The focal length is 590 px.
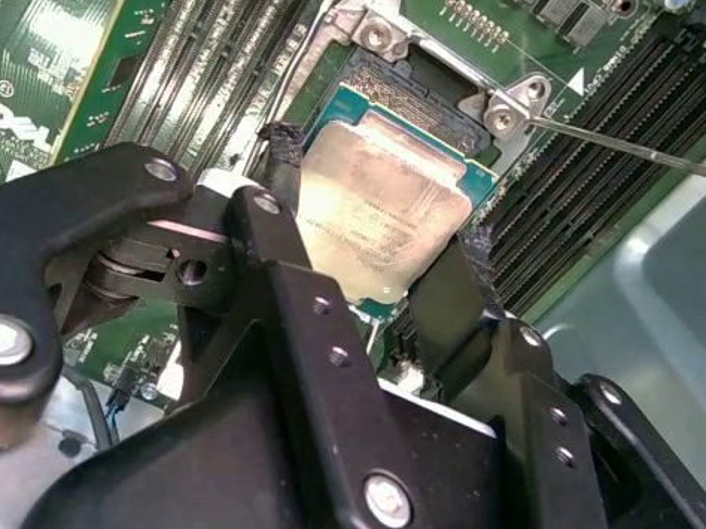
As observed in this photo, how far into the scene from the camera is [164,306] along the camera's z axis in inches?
8.76

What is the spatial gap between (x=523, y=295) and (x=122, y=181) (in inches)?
6.49

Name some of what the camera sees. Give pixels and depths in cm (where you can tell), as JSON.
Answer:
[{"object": "socket", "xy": [422, 88], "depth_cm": 17.9}, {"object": "thin metal rod", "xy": [621, 146]}, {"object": "cpu", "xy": [385, 198], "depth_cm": 14.2}]

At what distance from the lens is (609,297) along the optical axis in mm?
209

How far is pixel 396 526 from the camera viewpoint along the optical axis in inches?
2.35

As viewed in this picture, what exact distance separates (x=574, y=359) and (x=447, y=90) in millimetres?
102

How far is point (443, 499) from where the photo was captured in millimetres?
75

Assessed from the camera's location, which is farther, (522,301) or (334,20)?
(522,301)

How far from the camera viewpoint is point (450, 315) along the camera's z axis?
0.457 feet

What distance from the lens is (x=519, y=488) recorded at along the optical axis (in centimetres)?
7.9

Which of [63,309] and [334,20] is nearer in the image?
[63,309]

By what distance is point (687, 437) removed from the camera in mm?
161

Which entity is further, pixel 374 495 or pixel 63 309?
pixel 63 309

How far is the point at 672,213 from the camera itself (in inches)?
8.03

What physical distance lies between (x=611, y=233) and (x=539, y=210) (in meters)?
0.029

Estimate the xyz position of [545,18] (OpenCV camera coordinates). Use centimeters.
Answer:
(5.4, -6.9, 16.7)

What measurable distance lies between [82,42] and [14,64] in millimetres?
23

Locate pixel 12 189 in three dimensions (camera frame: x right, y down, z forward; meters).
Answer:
(-0.047, -0.010, 0.078)
